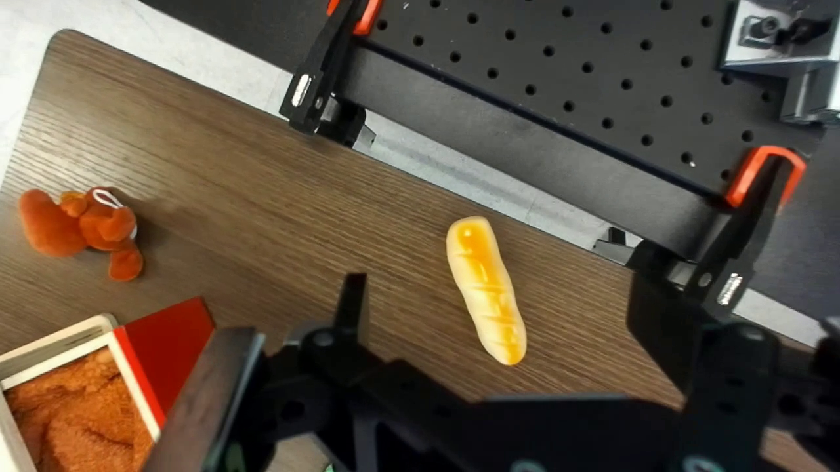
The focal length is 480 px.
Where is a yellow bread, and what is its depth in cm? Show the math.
Location: (480, 273)
Opposite edges: (461, 219), (512, 364)
Size in pixels = √((512 - 461)² + (364 - 219)²) = 154 px
Actual size ≈ 9.8 cm
Distance = focal length × actual size / size in pixels = 480 × 9.8 / 154 = 30.5 cm
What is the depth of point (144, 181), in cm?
34.6
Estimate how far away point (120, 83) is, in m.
0.34
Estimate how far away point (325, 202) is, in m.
0.33
